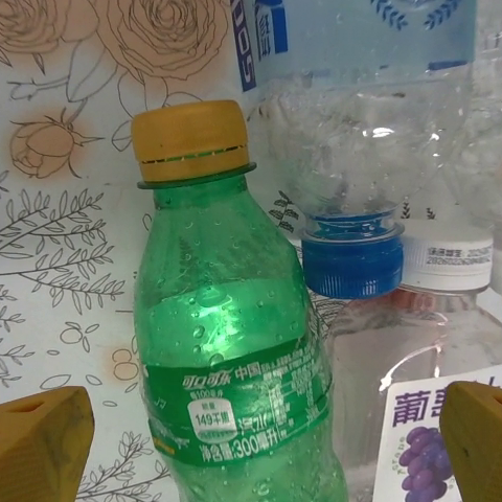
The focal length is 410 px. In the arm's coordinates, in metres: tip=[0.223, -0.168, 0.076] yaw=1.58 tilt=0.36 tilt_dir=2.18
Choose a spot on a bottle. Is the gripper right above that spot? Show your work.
Bottle: at (235, 365)
Spot straight below the gripper: (256, 386)
Error right in the image ~ -0.005 m
Error up in the image ~ 0.006 m
Image right, in the arm's axes = (cos(yaw), sin(yaw)) = (cos(1.58), sin(1.58)) = (-0.009, 1.000)
Image up, in the arm's axes = (-sin(yaw), cos(yaw)) = (-1.000, -0.009)
Move = error right * image right + error up * image up = -0.005 * (-0.009, 1.000) + 0.006 * (-1.000, -0.009) = (-0.006, -0.005) m
Target = tip + move = (0.223, -0.168) + (-0.006, -0.005) = (0.217, -0.173) m
Distance to move = sqrt((-0.006)**2 + (-0.005)**2) = 0.008 m
Lined up (within 0.02 m)? 0.008 < 0.02, so yes
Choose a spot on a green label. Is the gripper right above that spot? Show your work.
Green label: at (233, 410)
Spot straight below the gripper: (256, 386)
Error right in the image ~ -0.006 m
Error up in the image ~ -0.006 m
Image right, in the arm's axes = (cos(yaw), sin(yaw)) = (cos(1.58), sin(1.58)) = (-0.009, 1.000)
Image up, in the arm's axes = (-sin(yaw), cos(yaw)) = (-1.000, -0.009)
Move = error right * image right + error up * image up = -0.006 * (-0.009, 1.000) + (-0.006) * (-1.000, -0.009) = (0.006, -0.006) m
Target = tip + move = (0.223, -0.168) + (0.006, -0.006) = (0.229, -0.174) m
Distance to move = sqrt(0.006**2 + (-0.006)**2) = 0.008 m
Lined up (within 0.02 m)? 0.008 < 0.02, so yes
